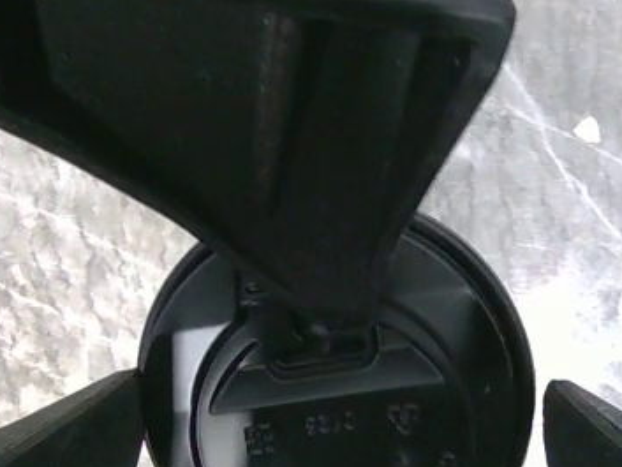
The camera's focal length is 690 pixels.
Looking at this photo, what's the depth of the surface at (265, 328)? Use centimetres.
approximately 14.2 centimetres
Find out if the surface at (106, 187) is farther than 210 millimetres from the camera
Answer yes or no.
yes
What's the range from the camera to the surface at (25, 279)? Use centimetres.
approximately 27.7 centimetres
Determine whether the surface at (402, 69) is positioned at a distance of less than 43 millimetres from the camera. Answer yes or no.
no
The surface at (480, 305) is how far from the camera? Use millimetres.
approximately 137 millimetres
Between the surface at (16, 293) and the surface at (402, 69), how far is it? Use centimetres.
approximately 22.7 centimetres
